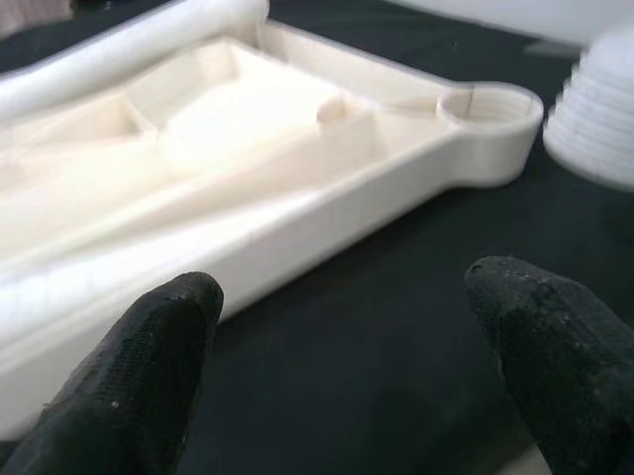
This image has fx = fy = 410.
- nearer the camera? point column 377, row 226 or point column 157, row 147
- point column 377, row 226
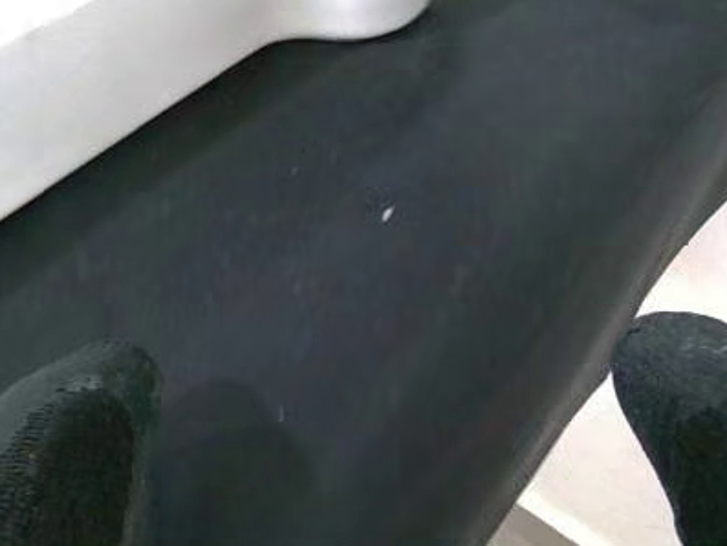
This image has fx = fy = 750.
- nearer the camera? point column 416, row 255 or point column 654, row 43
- point column 416, row 255
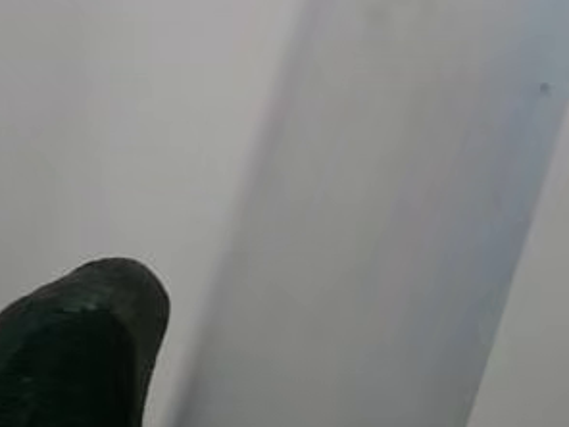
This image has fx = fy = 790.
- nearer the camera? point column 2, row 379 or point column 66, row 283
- point column 2, row 379
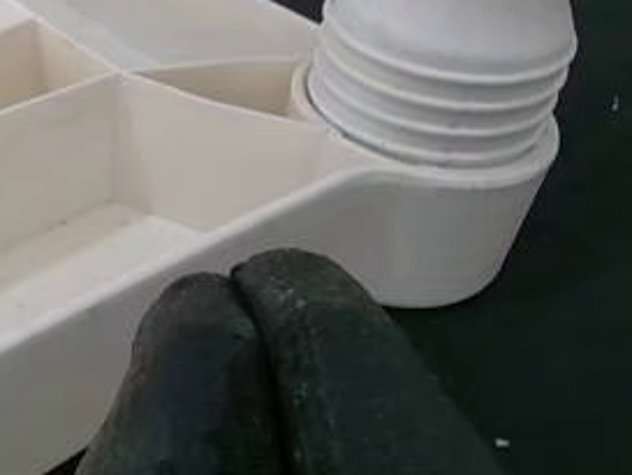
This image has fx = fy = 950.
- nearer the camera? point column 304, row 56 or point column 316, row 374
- point column 316, row 374
